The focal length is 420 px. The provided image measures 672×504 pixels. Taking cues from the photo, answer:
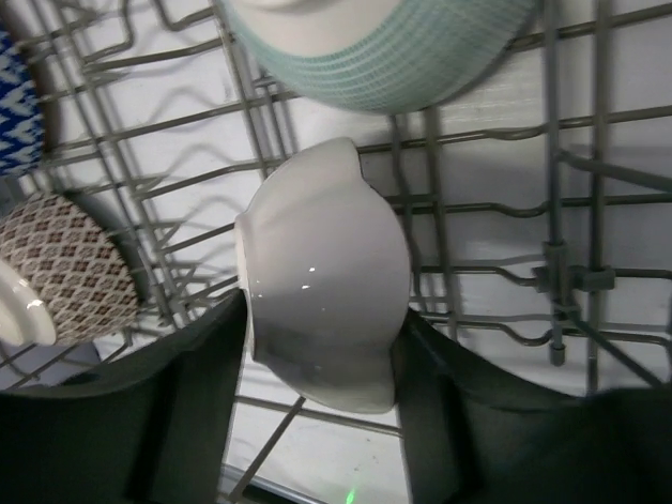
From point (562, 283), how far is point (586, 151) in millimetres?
49

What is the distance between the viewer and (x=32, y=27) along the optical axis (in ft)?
0.784

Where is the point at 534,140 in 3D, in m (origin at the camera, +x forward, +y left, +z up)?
(0.155, -0.074, 0.041)

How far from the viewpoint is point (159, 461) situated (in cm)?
7.7

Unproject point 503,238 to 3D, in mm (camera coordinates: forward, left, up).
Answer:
(176, -71, 6)

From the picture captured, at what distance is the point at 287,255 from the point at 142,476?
0.066 metres

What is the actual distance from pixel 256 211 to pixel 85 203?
219 mm

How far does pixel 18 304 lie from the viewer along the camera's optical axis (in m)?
0.254

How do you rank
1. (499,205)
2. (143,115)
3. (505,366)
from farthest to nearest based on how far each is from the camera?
(143,115) → (505,366) → (499,205)

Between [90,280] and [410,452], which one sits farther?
[90,280]

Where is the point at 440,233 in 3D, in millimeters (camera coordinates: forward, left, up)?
(183, -46, 8)

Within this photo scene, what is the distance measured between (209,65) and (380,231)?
0.139m

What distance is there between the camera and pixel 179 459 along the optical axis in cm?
8.6

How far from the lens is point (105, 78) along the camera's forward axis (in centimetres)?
23.4

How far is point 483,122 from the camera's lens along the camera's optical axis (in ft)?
0.525

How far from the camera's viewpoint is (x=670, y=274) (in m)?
0.155

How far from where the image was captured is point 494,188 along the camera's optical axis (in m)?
0.169

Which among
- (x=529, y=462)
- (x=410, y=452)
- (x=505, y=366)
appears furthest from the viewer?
(x=505, y=366)

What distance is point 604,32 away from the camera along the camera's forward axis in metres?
0.133

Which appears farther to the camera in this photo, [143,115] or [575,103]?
[143,115]

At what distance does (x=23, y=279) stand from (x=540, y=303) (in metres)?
0.287

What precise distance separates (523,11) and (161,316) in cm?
27.2
